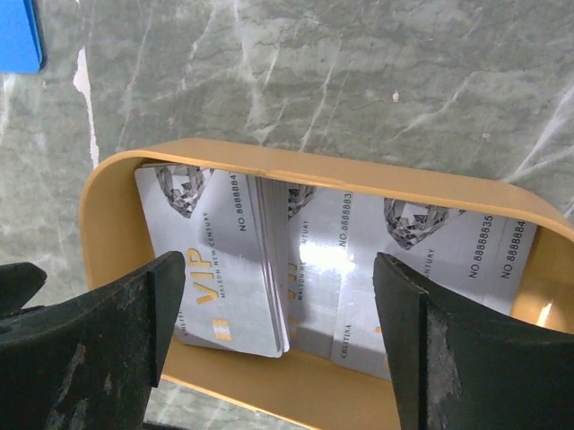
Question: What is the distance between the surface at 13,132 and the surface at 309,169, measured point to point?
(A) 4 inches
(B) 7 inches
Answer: (B) 7 inches

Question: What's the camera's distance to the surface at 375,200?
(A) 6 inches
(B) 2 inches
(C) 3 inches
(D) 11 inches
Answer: (A) 6 inches

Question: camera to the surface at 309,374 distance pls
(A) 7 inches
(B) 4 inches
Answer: (A) 7 inches

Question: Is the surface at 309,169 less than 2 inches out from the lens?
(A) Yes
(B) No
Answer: (B) No

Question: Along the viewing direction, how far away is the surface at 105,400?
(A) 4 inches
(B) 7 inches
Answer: (A) 4 inches

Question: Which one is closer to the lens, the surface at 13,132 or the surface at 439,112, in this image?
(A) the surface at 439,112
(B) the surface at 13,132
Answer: (A) the surface at 439,112

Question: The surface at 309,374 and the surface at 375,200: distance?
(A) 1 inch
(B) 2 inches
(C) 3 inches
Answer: (C) 3 inches

